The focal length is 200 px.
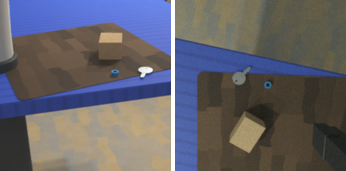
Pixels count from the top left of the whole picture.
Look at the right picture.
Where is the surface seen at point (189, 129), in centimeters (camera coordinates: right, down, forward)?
(-15.3, 9.5, 41.5)

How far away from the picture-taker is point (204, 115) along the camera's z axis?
41.1 cm

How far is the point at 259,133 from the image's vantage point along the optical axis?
0.391m

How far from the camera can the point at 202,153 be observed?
42.7 cm

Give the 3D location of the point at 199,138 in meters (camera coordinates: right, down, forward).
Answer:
(-0.131, 0.116, 0.420)

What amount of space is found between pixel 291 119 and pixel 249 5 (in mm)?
873

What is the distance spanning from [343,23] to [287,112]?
3.156 ft

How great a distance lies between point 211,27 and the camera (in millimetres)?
1121

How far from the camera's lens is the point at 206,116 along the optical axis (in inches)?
16.22

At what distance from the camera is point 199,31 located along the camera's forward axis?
3.669ft

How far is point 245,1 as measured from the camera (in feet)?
3.659

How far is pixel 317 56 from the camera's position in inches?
47.84

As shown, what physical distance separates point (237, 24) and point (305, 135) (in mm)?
859

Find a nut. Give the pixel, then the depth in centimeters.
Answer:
(269, 85), 40.7 centimeters

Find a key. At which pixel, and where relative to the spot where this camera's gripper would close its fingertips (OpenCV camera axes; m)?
(240, 76), offset (-0.022, -0.049, 0.270)

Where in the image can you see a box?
(247, 131)
